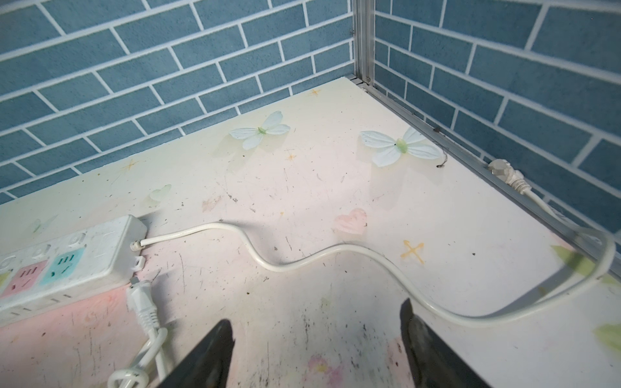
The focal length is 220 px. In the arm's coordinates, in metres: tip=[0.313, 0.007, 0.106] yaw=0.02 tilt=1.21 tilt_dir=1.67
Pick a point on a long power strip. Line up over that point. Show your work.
Long power strip: pixel (85, 263)
Spot straight below the gripper: (341, 363)
Offset right in the picture ≈ -0.266 m
Offset up in the picture ≈ 0.082 m
Picture right, in the arm's axes = (cos(yaw), sin(yaw)) = (cos(0.02), sin(0.02)) = (1.000, 0.020)
Picture up, in the arm's axes = (-sin(yaw), cos(yaw)) = (-0.020, 1.000)
Move = offset right × picture right + offset up × picture up = -0.266 × (1.000, 0.020) + 0.082 × (-0.020, 1.000) = (-0.268, 0.077) m
Target = tip + move = (0.313, 0.007) + (-0.268, 0.077) = (0.045, 0.084) m
Length of the move = √((-0.268)² + 0.077²) = 0.279 m
Lined up before moving (within 0.02 m)? 0.279 ≥ 0.02, so no
